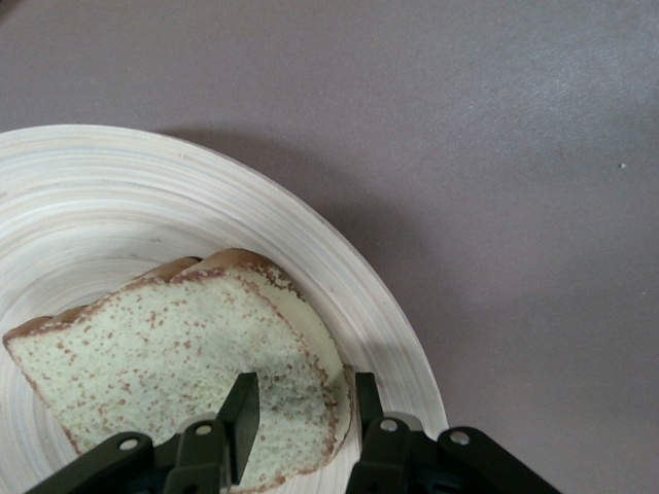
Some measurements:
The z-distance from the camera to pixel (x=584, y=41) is 0.154 meters.
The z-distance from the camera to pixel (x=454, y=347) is 0.185 meters.
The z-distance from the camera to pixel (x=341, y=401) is 0.160 meters.
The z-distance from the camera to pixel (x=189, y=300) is 0.158 meters.
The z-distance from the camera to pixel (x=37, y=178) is 0.161 meters.
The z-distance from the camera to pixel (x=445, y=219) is 0.174 meters.
